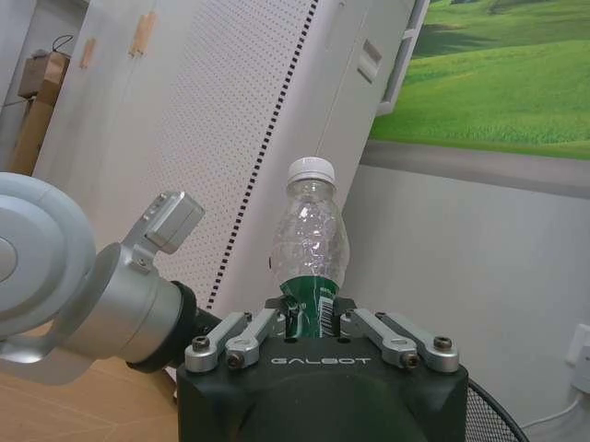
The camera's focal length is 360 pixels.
(1) distance from camera to the spot at pixel (565, 138) in cm? A rough figure will do.
Solution: 80
(2) For this image, determine the depth of the spot at pixel (443, 185). In cm, please. A rough figure will do.
Solution: 97
(3) Which has more distance from the camera: the spot at pixel (353, 206) or the spot at pixel (344, 186)?
Solution: spot at pixel (353, 206)
(4) Tell me how far into the scene the spot at pixel (551, 188) sits, measured from the camera. In cm, please. A rough figure will do.
Solution: 80
(5) Estimate the depth separation of the spot at pixel (109, 142) relative to the spot at pixel (510, 281). In cm, please. A rough figure will do.
Solution: 57
